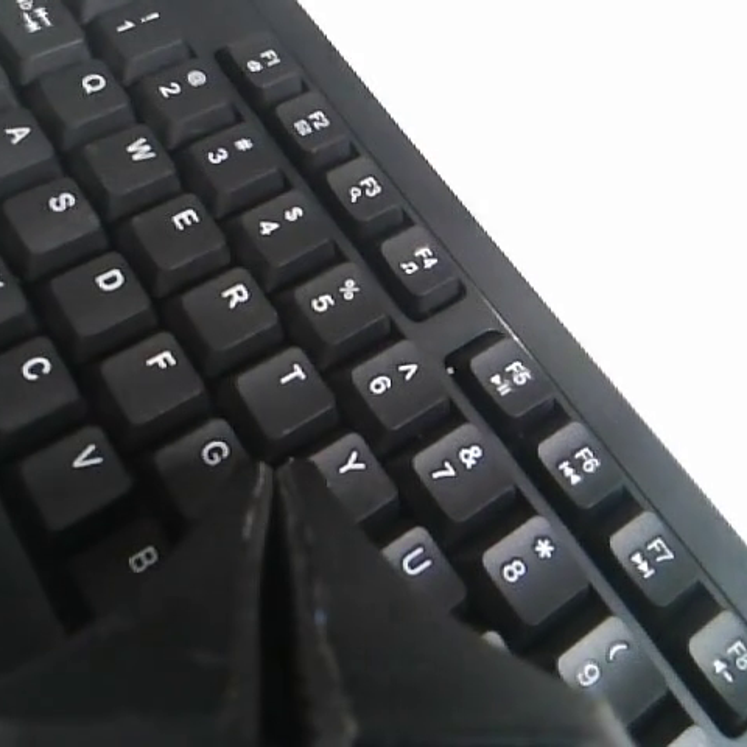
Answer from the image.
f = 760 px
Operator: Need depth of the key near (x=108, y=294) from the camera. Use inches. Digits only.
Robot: 5.5
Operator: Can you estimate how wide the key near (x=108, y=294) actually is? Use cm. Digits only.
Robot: 1.7
